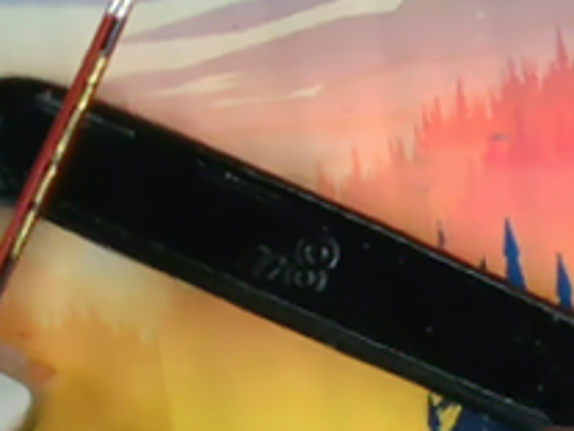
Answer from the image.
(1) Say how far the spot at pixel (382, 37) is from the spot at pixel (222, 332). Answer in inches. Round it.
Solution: It comes to 5 inches.
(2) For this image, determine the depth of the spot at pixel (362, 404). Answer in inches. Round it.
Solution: It's about 18 inches away.
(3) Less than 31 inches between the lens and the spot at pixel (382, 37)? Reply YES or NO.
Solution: YES.
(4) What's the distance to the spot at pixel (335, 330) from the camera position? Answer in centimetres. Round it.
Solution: About 44 centimetres from the camera.
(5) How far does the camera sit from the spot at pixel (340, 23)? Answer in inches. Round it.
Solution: Somewhere near 17 inches.
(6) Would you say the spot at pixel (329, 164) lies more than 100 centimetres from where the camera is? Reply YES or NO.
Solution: NO.
